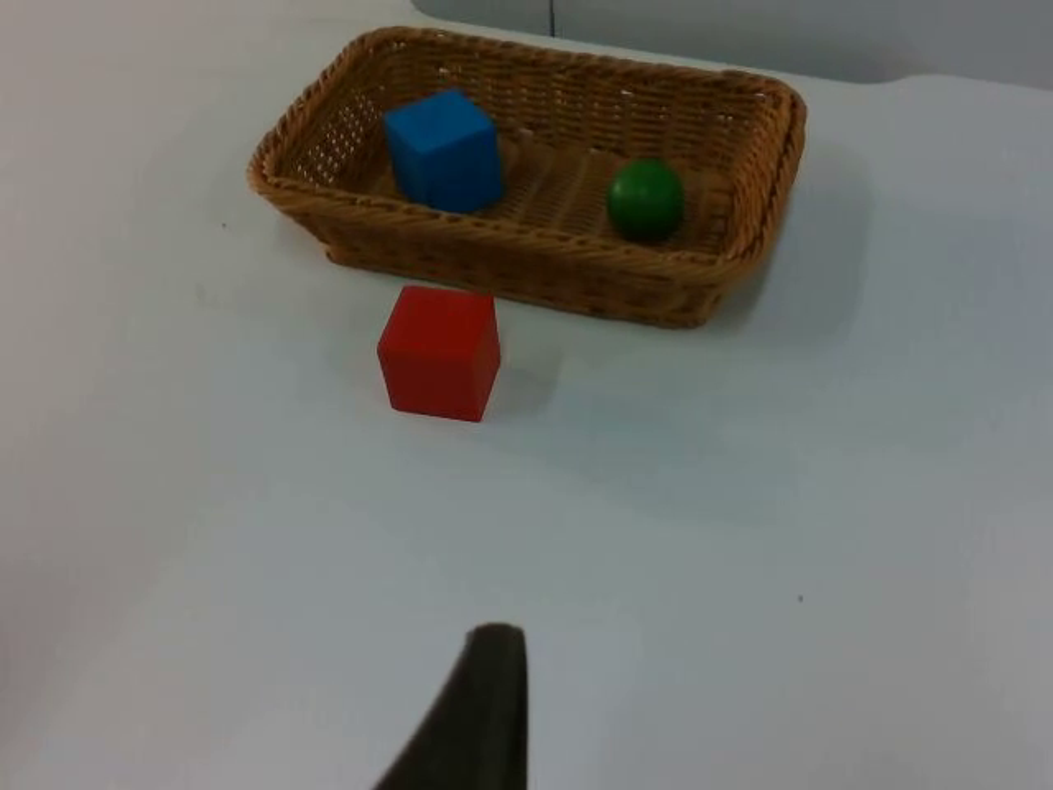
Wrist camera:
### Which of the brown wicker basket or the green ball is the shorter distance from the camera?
green ball

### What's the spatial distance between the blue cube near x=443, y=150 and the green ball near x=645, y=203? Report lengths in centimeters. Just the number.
11.8

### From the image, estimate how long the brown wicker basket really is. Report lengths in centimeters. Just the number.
29.3

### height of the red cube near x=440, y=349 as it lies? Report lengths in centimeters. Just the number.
5.0

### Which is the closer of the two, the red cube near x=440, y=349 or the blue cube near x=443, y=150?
red cube

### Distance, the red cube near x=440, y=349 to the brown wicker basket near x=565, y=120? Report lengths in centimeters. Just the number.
23.3

